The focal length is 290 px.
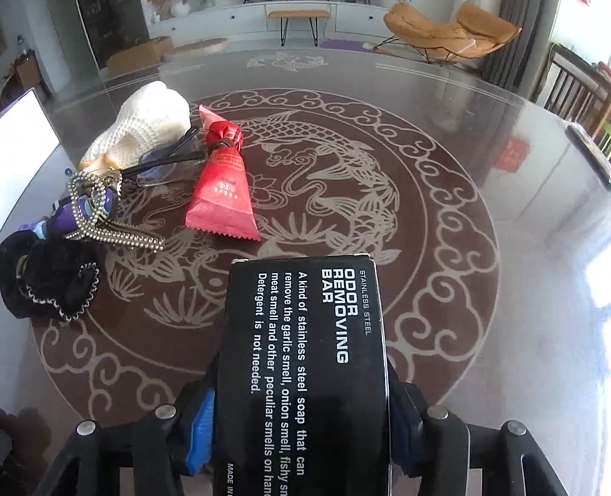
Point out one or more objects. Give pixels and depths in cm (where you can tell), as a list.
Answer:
- round glass-topped table (456,267)
- rhinestone clip (96,207): 13.7 cm
- white knitted cloth (142,124): 18.1 cm
- red packet (223,188): 15.0 cm
- black box (304,382): 8.8 cm

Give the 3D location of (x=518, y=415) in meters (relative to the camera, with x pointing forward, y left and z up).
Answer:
(0.100, -0.116, -0.084)

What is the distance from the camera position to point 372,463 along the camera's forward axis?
70 millimetres

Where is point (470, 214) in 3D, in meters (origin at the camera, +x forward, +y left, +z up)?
(0.175, -0.116, 0.026)

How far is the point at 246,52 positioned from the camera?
377 millimetres

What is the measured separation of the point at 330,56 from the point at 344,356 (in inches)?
16.56

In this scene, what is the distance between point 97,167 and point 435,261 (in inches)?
10.04

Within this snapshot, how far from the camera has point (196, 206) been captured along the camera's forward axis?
136 mm

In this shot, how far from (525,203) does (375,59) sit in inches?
12.13

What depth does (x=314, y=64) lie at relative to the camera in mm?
328

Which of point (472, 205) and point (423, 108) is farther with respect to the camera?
point (423, 108)

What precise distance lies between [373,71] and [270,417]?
39.4 cm

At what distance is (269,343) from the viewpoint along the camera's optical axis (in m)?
0.097

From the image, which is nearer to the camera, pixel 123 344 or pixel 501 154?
pixel 123 344

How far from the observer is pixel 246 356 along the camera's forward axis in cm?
9.4

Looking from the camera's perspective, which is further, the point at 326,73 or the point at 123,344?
the point at 326,73

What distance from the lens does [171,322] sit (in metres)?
0.130

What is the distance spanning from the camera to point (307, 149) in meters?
0.208
